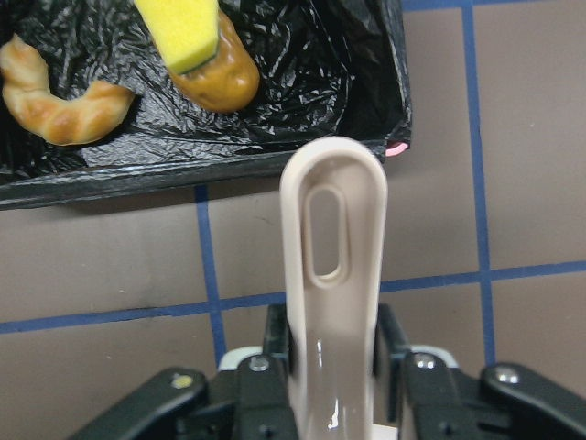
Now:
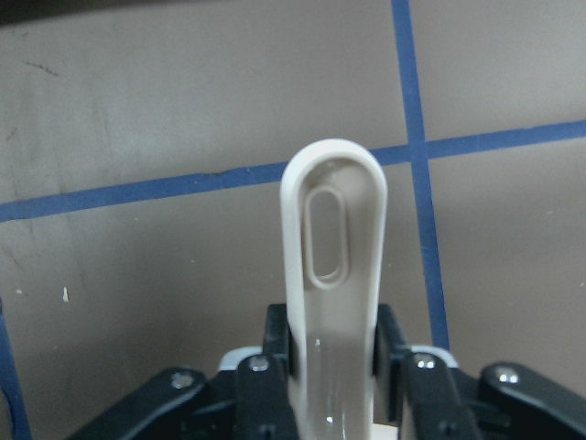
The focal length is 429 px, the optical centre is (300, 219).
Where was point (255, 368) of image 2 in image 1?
on the gripper
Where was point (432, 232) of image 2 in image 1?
[492, 326]
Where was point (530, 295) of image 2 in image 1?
[554, 369]
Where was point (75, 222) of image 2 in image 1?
hidden
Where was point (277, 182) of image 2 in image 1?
[397, 292]
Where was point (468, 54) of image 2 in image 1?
[520, 217]
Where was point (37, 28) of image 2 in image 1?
[263, 197]
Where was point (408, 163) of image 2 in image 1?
[479, 283]
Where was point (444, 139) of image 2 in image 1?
[502, 269]
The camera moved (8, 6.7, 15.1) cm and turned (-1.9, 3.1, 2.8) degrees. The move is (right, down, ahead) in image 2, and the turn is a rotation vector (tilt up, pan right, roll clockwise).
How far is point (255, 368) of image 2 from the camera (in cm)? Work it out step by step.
In image 1: it moves with the camera, so can't triangulate
Depth by eye: about 10.7 cm
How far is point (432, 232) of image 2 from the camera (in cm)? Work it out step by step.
In image 1: (492, 326)
Lens distortion: small
Corrected for the turn = (492, 326) rotated by (1.9, -3.1, -2.8) degrees = (468, 300)
Parallax in y = 300 - 232 = 68 px
Pixels from centre = 300 - 219 = 81 px
Depth = (focal length * move down - pixels from centre * move ahead) / parallax = (429 * 6.7 - 81 * 15.1) / 68 = (2874.3 - 1223.1) / 68 = 1651.2 / 68 = 24.3 cm
